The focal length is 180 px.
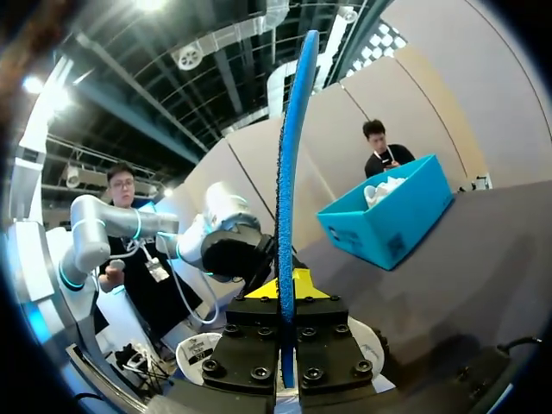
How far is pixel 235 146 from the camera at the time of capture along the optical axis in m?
1.627

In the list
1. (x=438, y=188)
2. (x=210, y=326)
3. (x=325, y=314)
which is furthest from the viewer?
(x=210, y=326)

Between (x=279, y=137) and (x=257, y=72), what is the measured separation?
373.3cm

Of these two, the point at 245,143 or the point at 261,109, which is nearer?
the point at 245,143

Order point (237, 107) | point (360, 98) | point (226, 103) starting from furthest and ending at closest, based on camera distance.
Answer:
point (237, 107)
point (226, 103)
point (360, 98)

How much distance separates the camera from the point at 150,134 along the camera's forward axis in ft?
11.486

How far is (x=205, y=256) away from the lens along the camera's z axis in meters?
0.232

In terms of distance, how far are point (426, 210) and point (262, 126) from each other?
1752 millimetres

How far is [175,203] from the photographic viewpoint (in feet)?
6.052

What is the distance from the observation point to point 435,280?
0.206m

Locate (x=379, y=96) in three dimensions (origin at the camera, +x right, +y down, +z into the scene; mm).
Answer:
(997, -1274, 1516)

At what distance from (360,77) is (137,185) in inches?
274.92

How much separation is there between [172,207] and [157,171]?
470.2 centimetres

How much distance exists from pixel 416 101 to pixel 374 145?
942 millimetres

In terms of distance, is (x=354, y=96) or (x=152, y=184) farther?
(x=152, y=184)

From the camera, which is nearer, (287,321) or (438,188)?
(287,321)

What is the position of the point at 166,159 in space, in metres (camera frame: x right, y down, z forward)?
(-4.177, -1.795, 5.066)

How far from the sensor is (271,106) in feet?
16.180

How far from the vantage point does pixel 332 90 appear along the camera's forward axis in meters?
1.648

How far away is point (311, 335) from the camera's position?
6.3 cm

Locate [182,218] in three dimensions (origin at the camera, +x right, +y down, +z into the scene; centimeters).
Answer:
(-122.3, 7.5, 185.0)

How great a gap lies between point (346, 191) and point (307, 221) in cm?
52.6

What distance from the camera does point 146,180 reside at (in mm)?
4979
